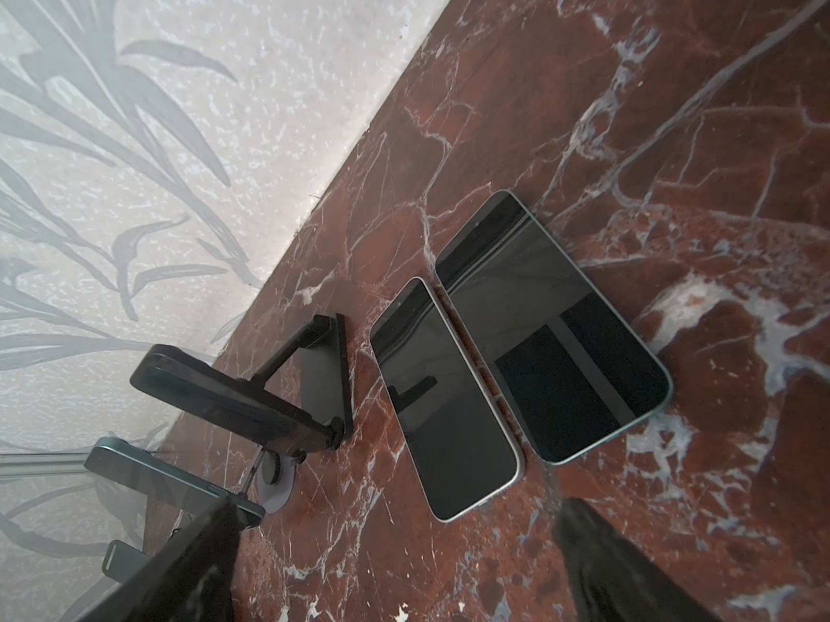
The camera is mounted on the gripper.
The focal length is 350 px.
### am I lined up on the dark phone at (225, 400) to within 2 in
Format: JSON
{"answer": false}

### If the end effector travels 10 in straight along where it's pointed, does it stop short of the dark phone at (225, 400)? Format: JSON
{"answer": false}

